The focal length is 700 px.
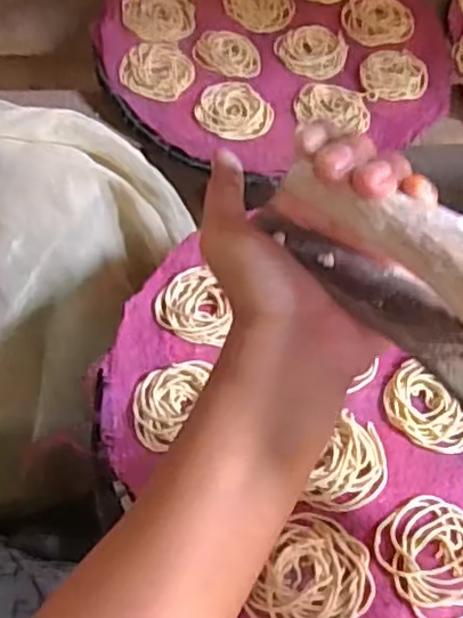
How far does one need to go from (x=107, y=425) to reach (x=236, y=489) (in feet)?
0.56

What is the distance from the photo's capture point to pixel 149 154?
0.68 m

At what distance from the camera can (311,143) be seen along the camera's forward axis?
287 millimetres

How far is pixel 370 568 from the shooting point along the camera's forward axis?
362mm

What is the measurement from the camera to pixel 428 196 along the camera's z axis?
0.903 feet

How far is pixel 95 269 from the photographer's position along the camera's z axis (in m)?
0.61

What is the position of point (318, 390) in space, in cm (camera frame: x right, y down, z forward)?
(3.8, 3.5, 29.4)

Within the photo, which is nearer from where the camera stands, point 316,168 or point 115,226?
point 316,168

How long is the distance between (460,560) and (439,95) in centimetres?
51.1

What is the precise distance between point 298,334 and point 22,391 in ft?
1.36

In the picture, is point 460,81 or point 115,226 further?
point 460,81

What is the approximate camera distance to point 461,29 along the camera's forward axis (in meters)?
0.77

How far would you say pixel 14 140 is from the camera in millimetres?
604

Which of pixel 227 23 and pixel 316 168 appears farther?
pixel 227 23

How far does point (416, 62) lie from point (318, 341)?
0.55m

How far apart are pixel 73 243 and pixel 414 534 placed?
1.154 ft

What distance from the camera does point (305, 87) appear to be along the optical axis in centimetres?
72.9

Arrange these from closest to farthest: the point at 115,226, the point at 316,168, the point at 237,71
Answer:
the point at 316,168, the point at 115,226, the point at 237,71

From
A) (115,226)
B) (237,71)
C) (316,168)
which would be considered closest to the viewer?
(316,168)

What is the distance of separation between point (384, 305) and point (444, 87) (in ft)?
1.67

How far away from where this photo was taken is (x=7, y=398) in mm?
634

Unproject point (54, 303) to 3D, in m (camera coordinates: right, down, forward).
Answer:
(-0.145, -0.002, 0.603)

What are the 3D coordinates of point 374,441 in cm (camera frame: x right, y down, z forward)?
(8.9, 8.3, 42.0)
